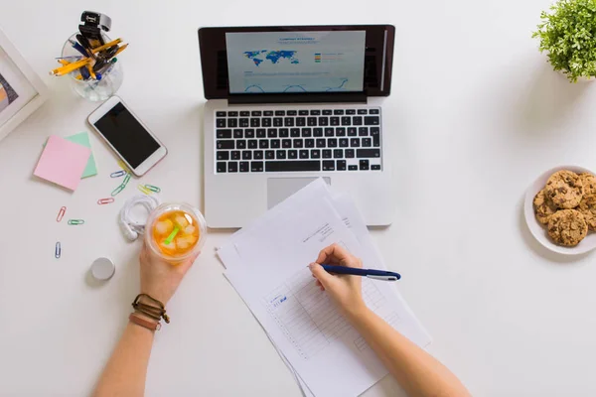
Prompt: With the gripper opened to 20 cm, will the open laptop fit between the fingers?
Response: No

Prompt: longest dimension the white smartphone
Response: Approximately 13 cm

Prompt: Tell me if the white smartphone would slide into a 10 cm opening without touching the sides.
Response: Yes

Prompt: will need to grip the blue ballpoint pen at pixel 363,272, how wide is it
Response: Approximately 1 cm

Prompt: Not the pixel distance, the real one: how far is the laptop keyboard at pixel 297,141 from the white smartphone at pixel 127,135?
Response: Approximately 28 cm

